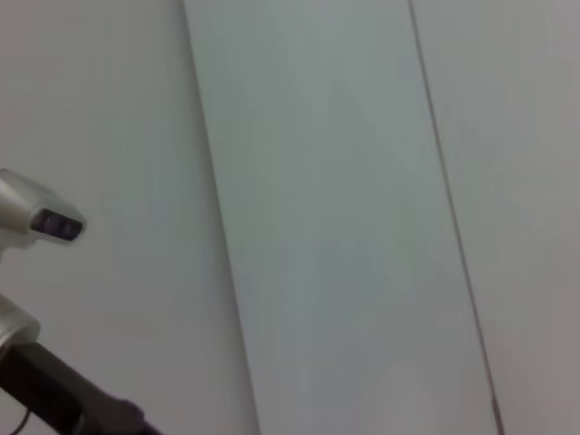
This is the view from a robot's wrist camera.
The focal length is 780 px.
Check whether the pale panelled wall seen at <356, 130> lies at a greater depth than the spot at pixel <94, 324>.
No
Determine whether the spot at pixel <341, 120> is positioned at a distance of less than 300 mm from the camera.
No
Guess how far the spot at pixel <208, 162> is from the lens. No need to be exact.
About 958 mm
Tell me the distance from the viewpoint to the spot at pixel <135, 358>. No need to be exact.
About 886 mm
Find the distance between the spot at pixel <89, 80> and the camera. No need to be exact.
About 900 mm
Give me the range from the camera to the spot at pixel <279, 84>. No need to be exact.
About 809 mm
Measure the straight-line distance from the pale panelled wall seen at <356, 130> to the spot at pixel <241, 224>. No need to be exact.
About 244 mm
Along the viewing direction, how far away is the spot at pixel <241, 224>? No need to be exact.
About 909 mm
